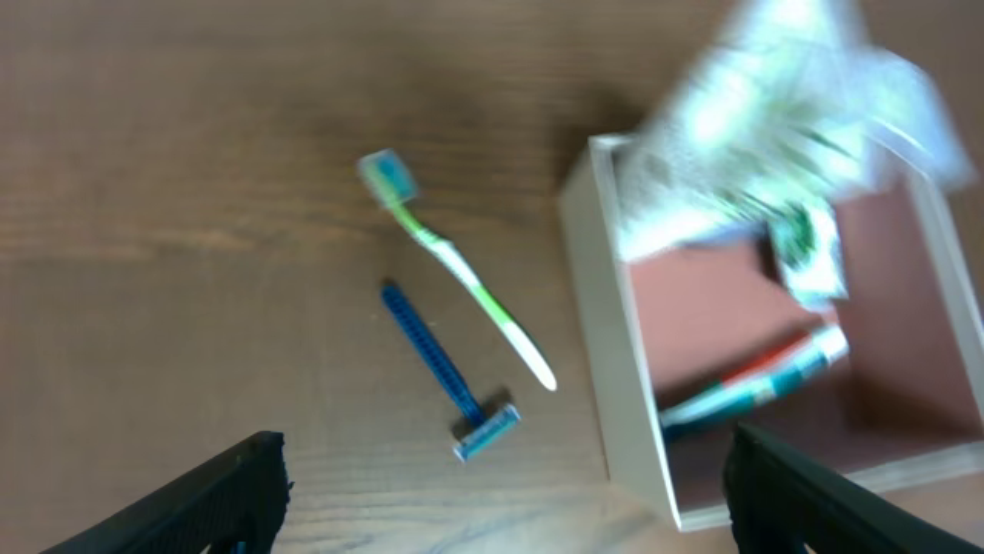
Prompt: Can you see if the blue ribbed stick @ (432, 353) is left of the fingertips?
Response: yes

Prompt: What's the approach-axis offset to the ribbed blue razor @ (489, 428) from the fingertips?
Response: approximately 6.6 inches

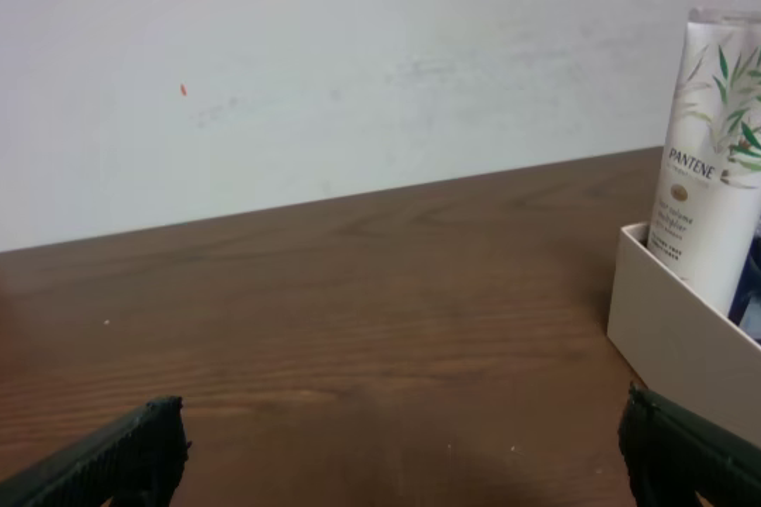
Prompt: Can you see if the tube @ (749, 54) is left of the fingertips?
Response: no

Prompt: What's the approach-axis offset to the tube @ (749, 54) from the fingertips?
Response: approximately 5.8 inches

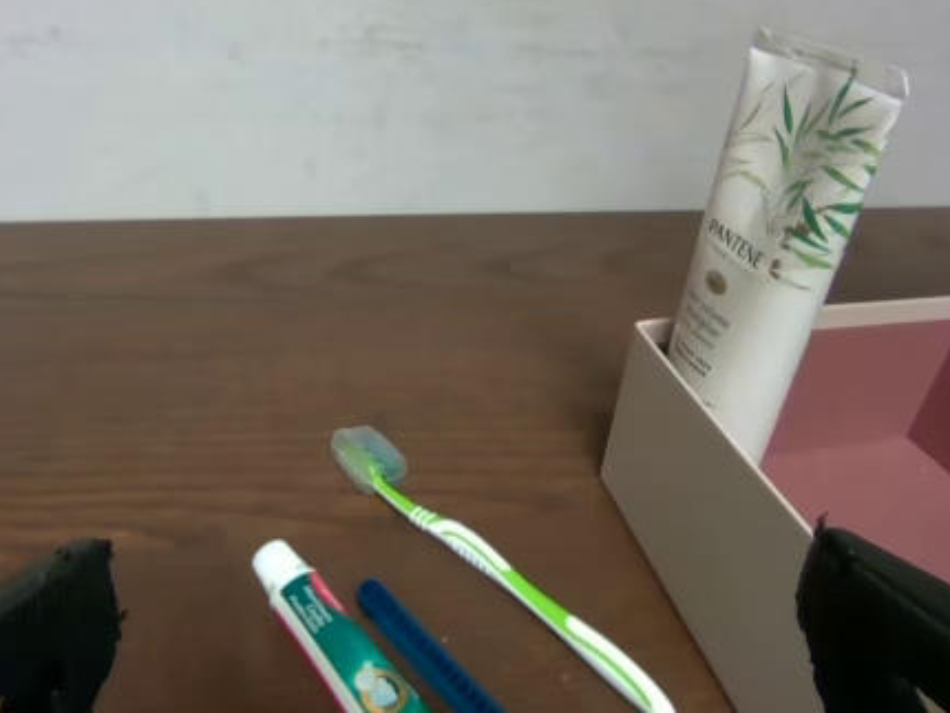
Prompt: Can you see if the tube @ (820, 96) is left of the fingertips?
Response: no

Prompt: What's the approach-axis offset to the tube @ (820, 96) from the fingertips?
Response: approximately 6.5 inches

